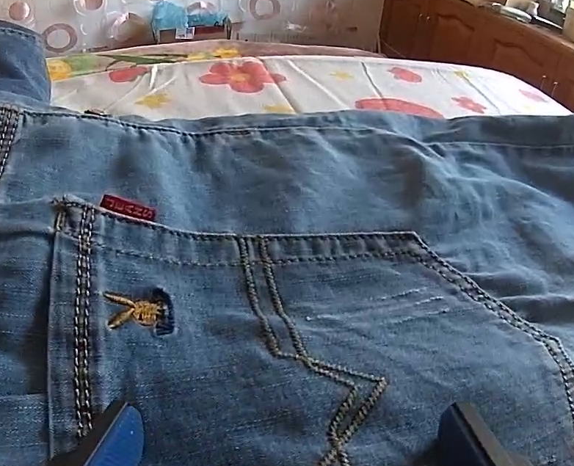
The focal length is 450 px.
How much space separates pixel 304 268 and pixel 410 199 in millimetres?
67

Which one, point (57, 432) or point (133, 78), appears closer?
point (57, 432)

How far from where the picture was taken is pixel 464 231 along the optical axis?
0.181 m

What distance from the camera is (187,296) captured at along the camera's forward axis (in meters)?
0.134

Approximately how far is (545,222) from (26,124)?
0.764 ft

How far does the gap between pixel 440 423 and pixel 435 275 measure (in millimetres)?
66

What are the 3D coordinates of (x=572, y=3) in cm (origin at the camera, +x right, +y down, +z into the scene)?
(111.7, -96.5, 137.8)

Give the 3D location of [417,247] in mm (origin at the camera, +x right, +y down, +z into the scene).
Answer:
(50, 5, 169)

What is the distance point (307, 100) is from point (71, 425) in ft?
0.894

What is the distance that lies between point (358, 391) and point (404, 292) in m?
0.047

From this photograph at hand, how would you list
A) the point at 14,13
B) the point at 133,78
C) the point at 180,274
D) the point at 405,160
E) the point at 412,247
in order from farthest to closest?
the point at 14,13 > the point at 133,78 > the point at 405,160 > the point at 412,247 > the point at 180,274

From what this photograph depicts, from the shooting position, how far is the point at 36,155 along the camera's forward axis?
148 mm

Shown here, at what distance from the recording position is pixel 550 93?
49.83 inches

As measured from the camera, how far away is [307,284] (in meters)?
0.147

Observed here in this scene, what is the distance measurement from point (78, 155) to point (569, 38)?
1.773 metres

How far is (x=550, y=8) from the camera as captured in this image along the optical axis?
1.424 metres

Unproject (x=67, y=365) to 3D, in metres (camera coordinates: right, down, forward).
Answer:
(-0.059, 0.034, 0.107)

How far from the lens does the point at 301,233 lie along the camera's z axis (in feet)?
0.544

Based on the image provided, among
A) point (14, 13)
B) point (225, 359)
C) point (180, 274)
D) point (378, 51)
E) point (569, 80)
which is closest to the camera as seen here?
point (225, 359)

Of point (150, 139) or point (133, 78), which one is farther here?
point (133, 78)

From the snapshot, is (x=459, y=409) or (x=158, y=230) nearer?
(x=459, y=409)

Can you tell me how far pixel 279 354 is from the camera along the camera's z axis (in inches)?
4.77

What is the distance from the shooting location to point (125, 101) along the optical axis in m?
0.295
